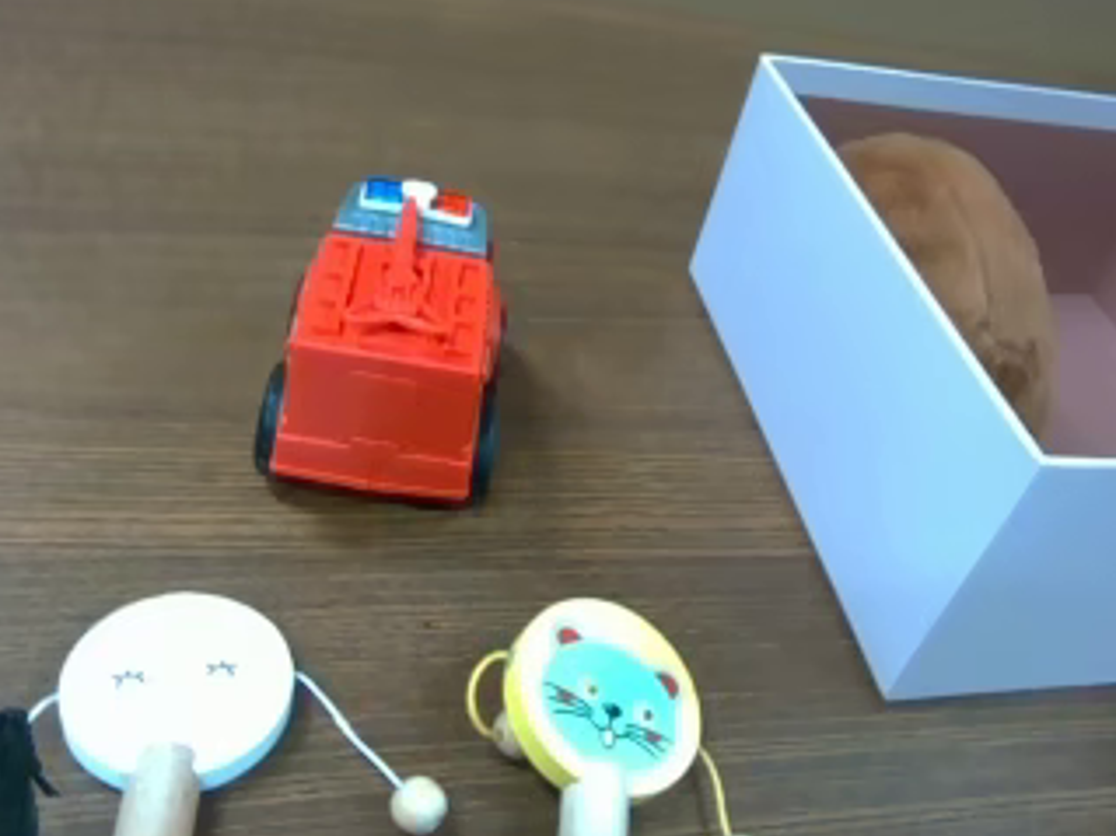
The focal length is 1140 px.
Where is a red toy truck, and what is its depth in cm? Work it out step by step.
Pixel: (379, 418)
Edges: (368, 492), (416, 185)
Apparent size = √((416 - 368)² + (492 - 185)²) = 311 px
Real size ≈ 8.2 cm
Depth = focal length × real size / apparent size = 1140 × 8.2 / 311 = 30.1 cm
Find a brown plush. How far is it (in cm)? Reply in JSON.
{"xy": [939, 201], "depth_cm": 34.7}
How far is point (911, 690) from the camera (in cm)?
30.0
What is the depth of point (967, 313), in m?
0.321
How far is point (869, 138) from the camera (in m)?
0.382
